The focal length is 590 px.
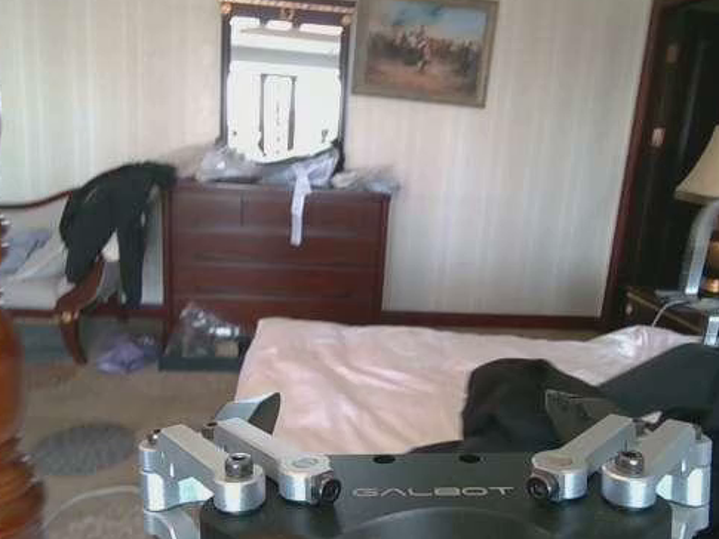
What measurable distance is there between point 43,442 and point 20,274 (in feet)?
3.24

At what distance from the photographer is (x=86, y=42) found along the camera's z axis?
3268mm

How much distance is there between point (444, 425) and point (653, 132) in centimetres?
310.8

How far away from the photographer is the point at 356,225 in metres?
3.14

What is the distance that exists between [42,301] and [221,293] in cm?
83.4

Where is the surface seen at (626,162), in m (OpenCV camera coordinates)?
(1.721, -0.693, 3.692)

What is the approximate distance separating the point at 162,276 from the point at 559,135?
2.55 meters

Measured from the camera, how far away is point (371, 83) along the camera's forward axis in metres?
3.45

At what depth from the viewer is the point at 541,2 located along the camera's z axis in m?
3.44

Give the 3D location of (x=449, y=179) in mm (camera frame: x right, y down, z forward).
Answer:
(565, -559, 3630)

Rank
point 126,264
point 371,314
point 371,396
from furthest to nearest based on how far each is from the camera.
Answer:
point 371,314, point 126,264, point 371,396

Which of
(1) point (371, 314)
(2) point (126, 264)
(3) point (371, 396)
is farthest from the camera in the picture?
(1) point (371, 314)

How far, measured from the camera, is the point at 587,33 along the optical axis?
11.510 feet

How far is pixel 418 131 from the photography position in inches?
139.50

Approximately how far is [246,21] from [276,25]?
163mm

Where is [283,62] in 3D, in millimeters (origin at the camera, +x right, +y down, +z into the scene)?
(-428, -1174, 3335)

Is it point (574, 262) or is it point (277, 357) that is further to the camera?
point (574, 262)

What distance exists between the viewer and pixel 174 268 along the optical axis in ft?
10.19

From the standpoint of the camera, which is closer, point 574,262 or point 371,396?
point 371,396

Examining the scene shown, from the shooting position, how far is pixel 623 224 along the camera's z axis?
369.8 centimetres

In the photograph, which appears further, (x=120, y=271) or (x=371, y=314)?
(x=371, y=314)

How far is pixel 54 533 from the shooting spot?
169.5 cm

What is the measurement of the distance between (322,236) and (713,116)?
2483 mm
